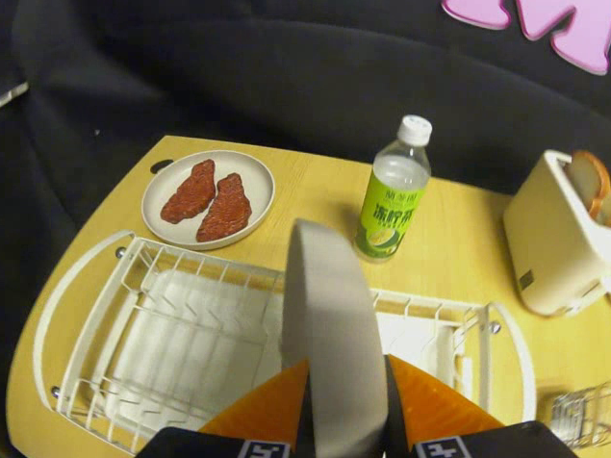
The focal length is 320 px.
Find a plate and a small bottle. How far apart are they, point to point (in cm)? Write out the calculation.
Plate: pixel (234, 162), depth: about 46.9 cm
Small bottle: pixel (401, 174), depth: about 29.9 cm
Difference across the image: about 24.6 cm
Depth difference = 46.9 - 29.9 = 17.0 cm
Total distance = sqrt(difference across the image^2 + depth difference^2) = sqrt(24.6^2 + 17.0^2) = 29.9 cm
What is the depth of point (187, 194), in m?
0.405
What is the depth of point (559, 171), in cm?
35.8
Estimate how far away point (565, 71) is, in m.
0.392
